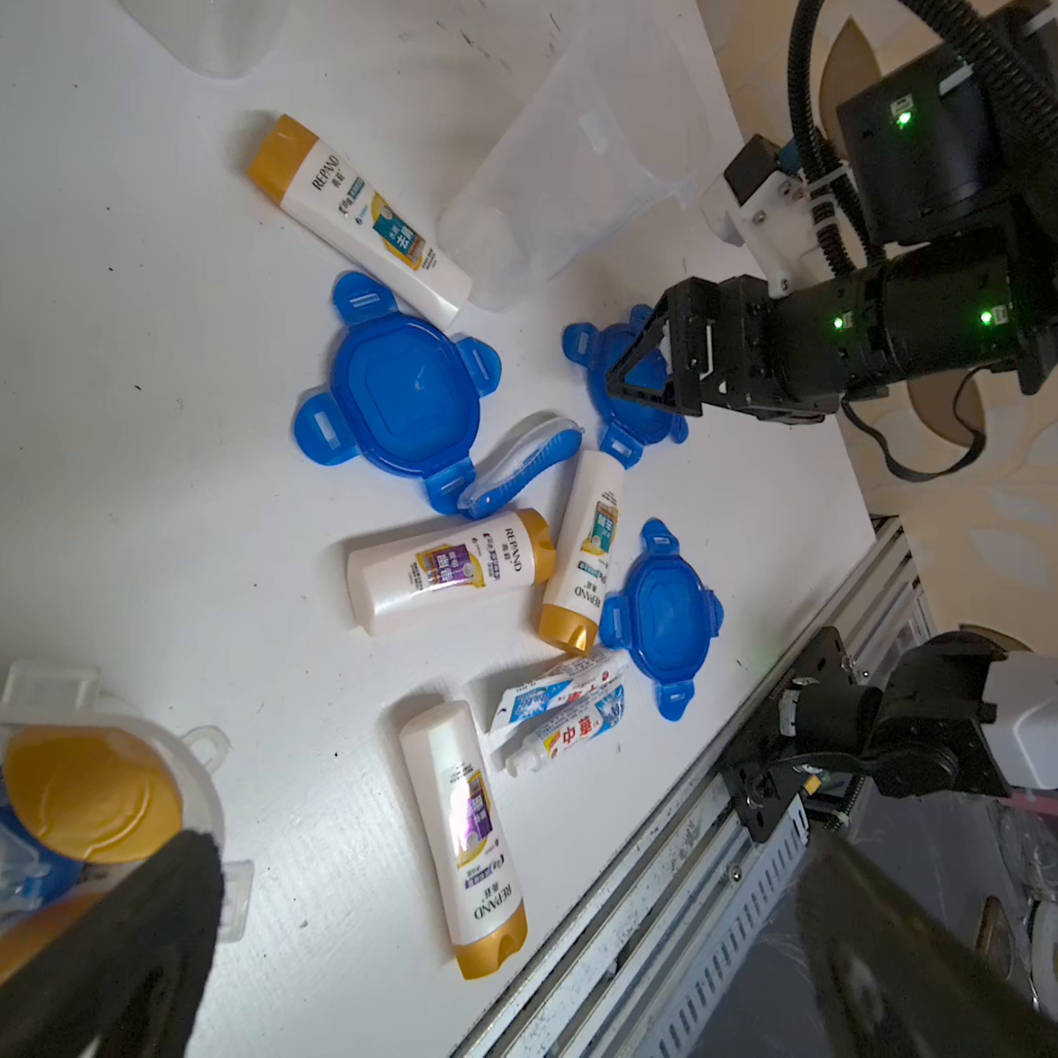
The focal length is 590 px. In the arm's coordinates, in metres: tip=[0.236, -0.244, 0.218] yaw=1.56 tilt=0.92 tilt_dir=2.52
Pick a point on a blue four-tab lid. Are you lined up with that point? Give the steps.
Blue four-tab lid: pixel (662, 619)
Where the gripper would land if lowered vertically: (230, 752)
Error right in the image ≈ 0.267 m
Error up in the image ≈ 0.067 m
Image right, in the arm's axes = (cos(yaw), sin(yaw)) = (cos(1.56), sin(1.56)) = (0.011, 1.000)
Image up, in the arm's axes = (-sin(yaw), cos(yaw)) = (-1.000, 0.011)
Move = error right · image right + error up · image up = 0.267 · (0.011, 1.000) + 0.067 · (-1.000, 0.011) = (-0.064, 0.268) m
New position = tip + move = (0.236, -0.244) + (-0.064, 0.268) = (0.172, 0.024) m
Distance to move = √((-0.064)² + 0.268²) = 0.276 m
Lined up (within 0.02 m)? 0.276 ≥ 0.02, so no
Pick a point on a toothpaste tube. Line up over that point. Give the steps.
Toothpaste tube: pixel (592, 714)
Where the gripper would land if lowered vertically: (230, 752)
Error right in the image ≈ 0.194 m
Error up in the image ≈ 0.010 m
Image right, in the arm's axes = (cos(yaw), sin(yaw)) = (cos(1.56), sin(1.56)) = (0.011, 1.000)
Image up, in the arm's axes = (-sin(yaw), cos(yaw)) = (-1.000, 0.011)
Move = error right · image right + error up · image up = 0.194 · (0.011, 1.000) + 0.010 · (-1.000, 0.011) = (-0.008, 0.194) m
New position = tip + move = (0.236, -0.244) + (-0.008, 0.194) = (0.228, -0.050) m
Distance to move = √((-0.008)² + 0.194²) = 0.194 m
Lined up before moving (within 0.02 m)? 0.194 ≥ 0.02, so no
